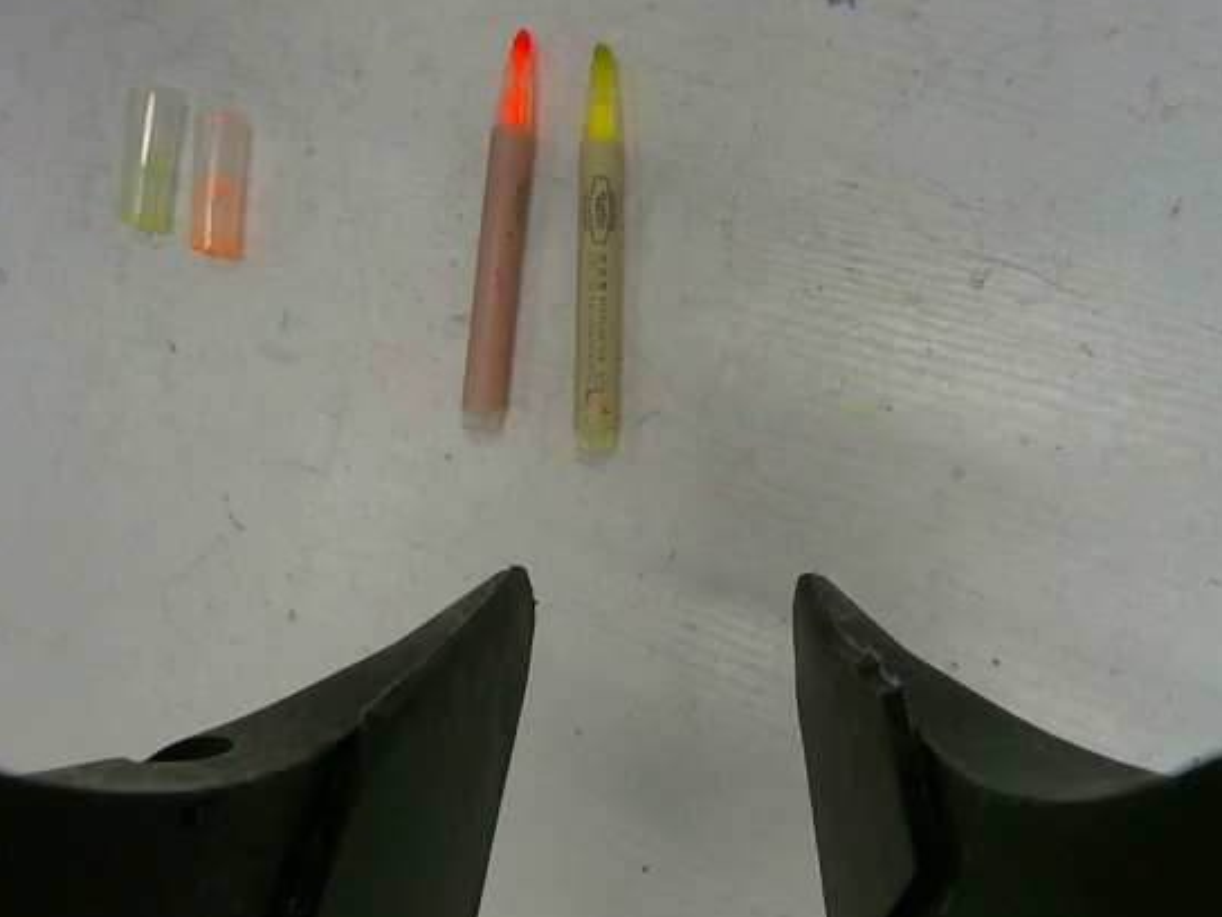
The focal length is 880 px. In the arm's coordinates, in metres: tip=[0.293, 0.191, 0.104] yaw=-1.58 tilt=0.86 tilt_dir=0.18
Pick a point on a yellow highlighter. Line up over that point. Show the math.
Yellow highlighter: at (598, 234)
Going straight down, the gripper lands at: (745, 542)
Offset right in the image ≈ -0.038 m
Offset up in the image ≈ 0.081 m
Image right, in the arm's axes = (cos(yaw), sin(yaw)) = (cos(-1.58), sin(-1.58)) = (-0.009, -1.000)
Image up, in the arm's axes = (-sin(yaw), cos(yaw)) = (1.000, -0.009)
Move = offset right · image right + offset up · image up = -0.038 · (-0.009, -1.000) + 0.081 · (1.000, -0.009) = (0.081, 0.037) m
Target = tip + move = (0.293, 0.191) + (0.081, 0.037) = (0.374, 0.228) m
Distance to move = √(0.081² + 0.037²) = 0.089 m
Lined up to begin with (within 0.02 m)? 0.089 ≥ 0.02, so no
